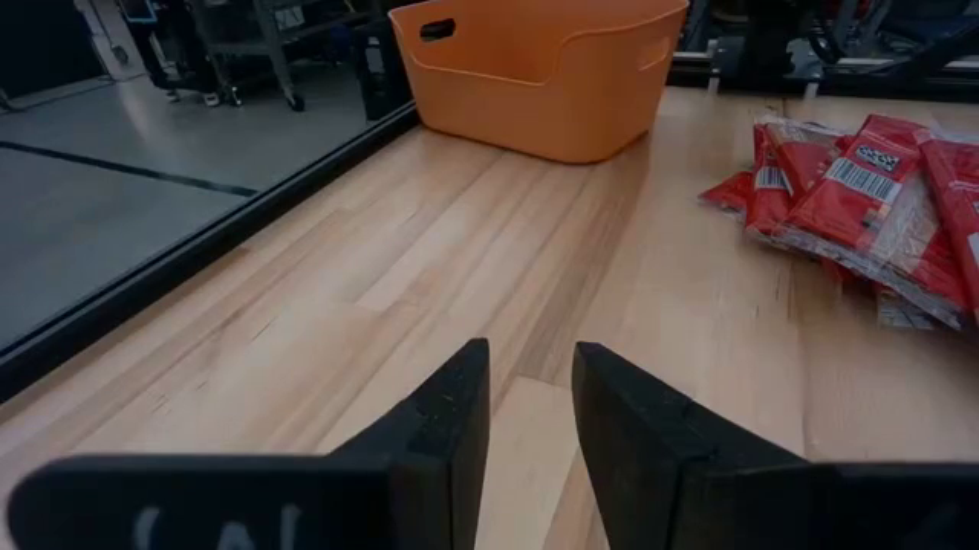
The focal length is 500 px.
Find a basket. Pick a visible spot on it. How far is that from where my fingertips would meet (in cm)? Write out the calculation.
Where the fingertips would meet: pixel (538, 366), depth ≈ 11.0 cm
Basket: pixel (534, 69), depth ≈ 63.5 cm
Ahead = object depth - fingertip depth = 63.5 - 11.0 = 52.5 cm
Right of the fingertips ≈ 4.4 cm
Down from the fingertips ≈ -29.0 cm
Distance = √(ahead² + right² + down²) = √(52.5² + 4.4² + (-29.0)²) = 60.1 cm
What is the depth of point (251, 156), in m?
2.94
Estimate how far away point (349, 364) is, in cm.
27.8
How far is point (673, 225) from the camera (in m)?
0.37
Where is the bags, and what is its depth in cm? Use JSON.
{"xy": [857, 174], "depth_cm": 30.6}
